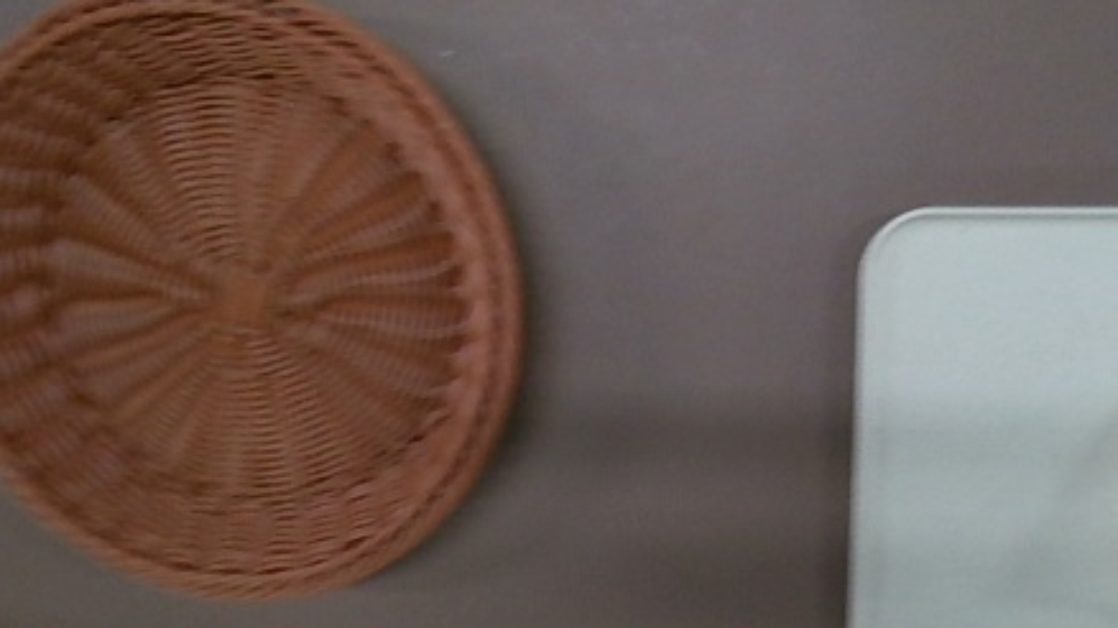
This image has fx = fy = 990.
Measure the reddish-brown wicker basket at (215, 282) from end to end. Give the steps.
Actual size ≈ 29.1 cm
Endpoints: (15, 38), (428, 534)
Apparent size = sqrt((428 - 15)^2 + (534 - 38)^2) = 645 px
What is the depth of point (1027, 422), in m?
0.52
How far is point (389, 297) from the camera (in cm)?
50.2
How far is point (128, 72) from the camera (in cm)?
47.1
